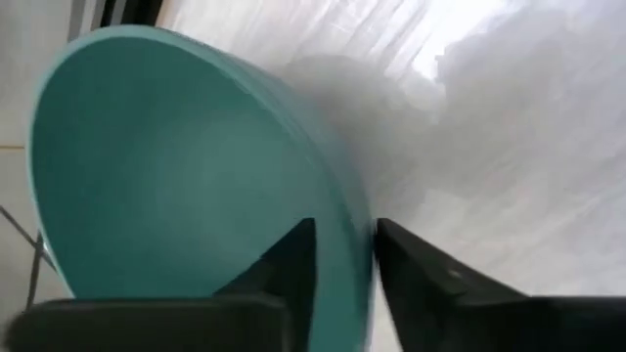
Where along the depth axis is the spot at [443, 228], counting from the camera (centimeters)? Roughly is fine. 14 cm.
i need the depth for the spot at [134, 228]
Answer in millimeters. 168 mm.
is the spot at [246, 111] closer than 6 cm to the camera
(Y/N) N.
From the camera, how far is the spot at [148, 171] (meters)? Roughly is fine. 0.17 m.
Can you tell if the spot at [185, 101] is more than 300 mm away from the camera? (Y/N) N.
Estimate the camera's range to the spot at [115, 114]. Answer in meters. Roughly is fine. 0.14 m.
